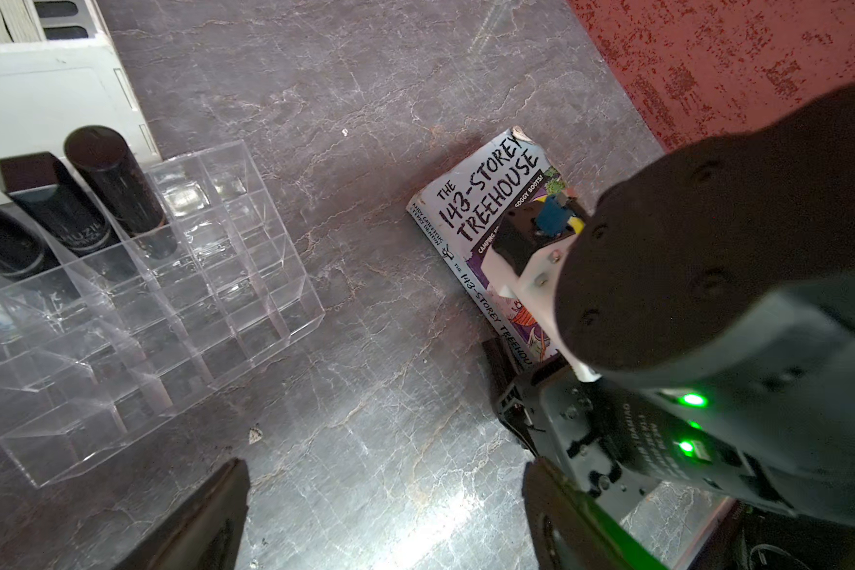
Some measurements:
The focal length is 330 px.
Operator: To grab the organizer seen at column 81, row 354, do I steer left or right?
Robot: Left.
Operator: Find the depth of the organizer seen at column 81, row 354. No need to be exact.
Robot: Approximately 19 cm.
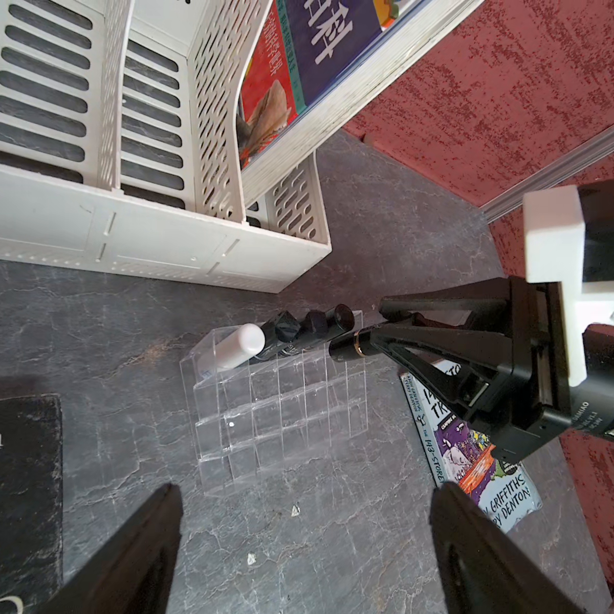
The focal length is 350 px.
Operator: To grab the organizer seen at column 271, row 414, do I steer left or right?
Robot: Left.
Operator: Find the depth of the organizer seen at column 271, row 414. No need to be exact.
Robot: Approximately 30 cm.
